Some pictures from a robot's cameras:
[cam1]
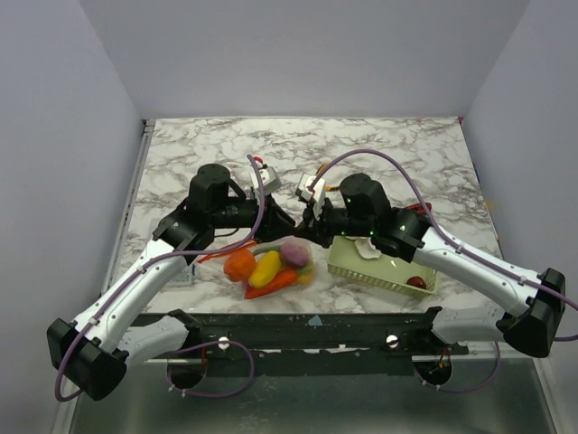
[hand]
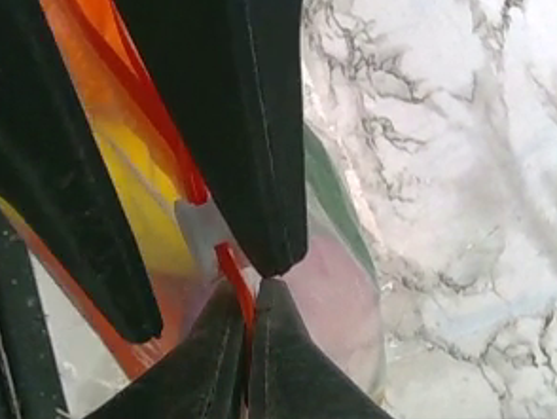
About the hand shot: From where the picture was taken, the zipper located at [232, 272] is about 135 mm away.
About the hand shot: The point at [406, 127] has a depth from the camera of 398 mm.
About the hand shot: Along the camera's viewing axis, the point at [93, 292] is 103 mm out.
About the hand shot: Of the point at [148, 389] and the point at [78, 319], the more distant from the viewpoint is the point at [78, 319].
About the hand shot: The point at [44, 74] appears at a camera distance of 81 mm.
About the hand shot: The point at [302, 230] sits 117 mm from the camera.
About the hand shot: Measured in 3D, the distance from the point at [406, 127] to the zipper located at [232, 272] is 279 mm.
